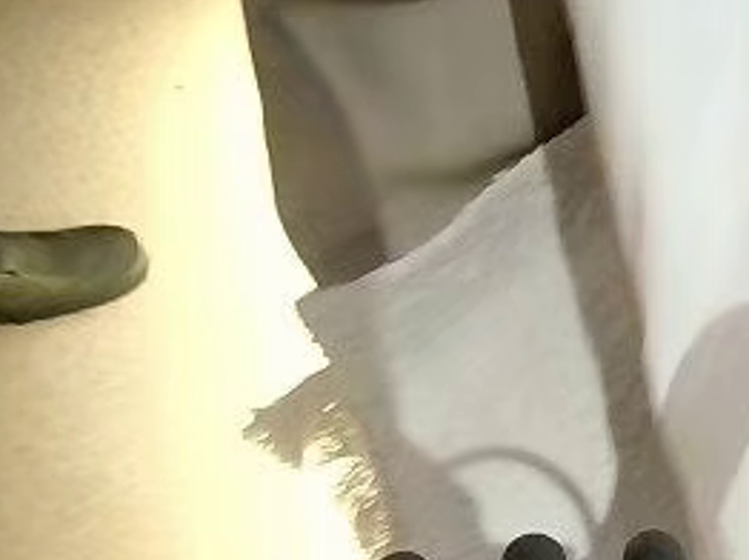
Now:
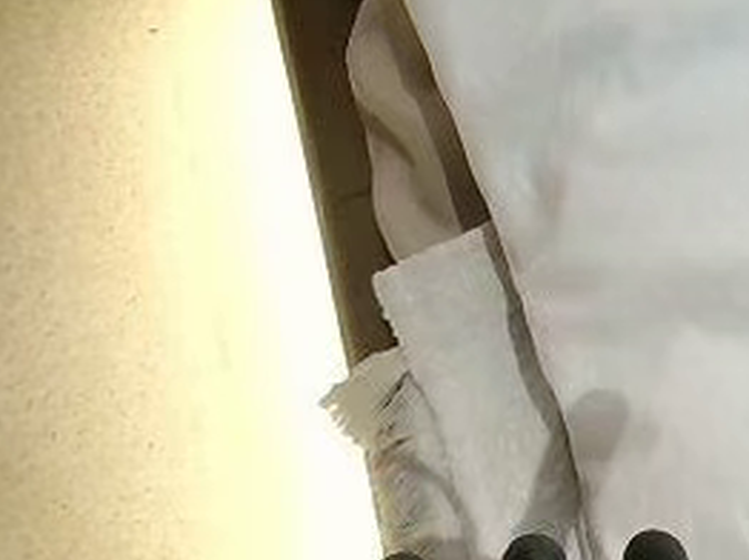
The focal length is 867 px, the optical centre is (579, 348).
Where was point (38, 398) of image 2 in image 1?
[86, 445]
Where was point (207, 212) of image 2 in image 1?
[235, 257]
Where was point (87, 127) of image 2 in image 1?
[121, 183]
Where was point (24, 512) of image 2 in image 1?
[77, 554]
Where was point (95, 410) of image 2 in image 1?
[139, 453]
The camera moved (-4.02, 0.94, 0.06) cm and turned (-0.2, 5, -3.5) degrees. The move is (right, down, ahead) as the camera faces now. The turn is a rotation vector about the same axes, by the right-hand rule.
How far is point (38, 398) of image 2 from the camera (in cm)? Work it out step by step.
In image 1: (86, 445)
Lens distortion: small
With the camera's turn undone = (86, 445) rotated by (0.2, -5, 3.5) degrees = (-25, 413)
Shift in x = -25 - 38 = -63 px
Pixels from centre = -25 - 579 = -604 px
Depth = (focal length * move right - pixels from centre * move ahead) / shift = (867 * (-4.02) - (-604) * 0.06) / (-63) = (-3485.34 - (-36.24)) / (-63) = -3449.1 / (-63) = 54.7 cm
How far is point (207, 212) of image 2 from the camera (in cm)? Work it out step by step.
In image 1: (235, 257)
Lens distortion: small
With the camera's turn undone = (235, 257) rotated by (0.2, -5, 3.5) degrees = (151, 226)
Shift in x = 151 - 207 = -56 px
Pixels from centre = 151 - 579 = -428 px
Depth = (focal length * move right - pixels from centre * move ahead) / shift = (867 * (-4.02) - (-428) * 0.06) / (-56) = (-3485.34 - (-25.68)) / (-56) = -3459.66 / (-56) = 61.8 cm
